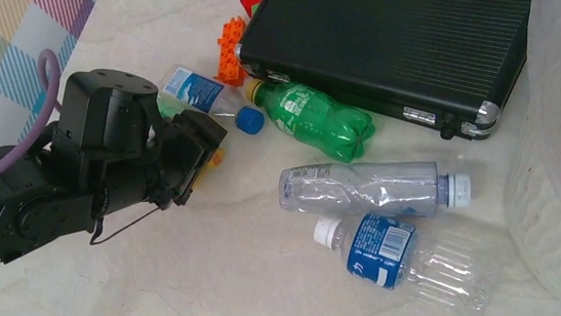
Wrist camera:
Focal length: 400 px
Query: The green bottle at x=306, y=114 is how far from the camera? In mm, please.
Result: approx. 435 millimeters
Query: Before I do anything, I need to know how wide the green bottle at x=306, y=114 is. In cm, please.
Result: approx. 5.8 centimeters
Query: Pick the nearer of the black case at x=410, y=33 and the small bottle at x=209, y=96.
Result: the black case
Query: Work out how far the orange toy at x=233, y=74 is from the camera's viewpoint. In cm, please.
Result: approx. 54.0 centimeters
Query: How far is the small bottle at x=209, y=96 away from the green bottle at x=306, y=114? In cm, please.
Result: approx. 13.0 centimeters
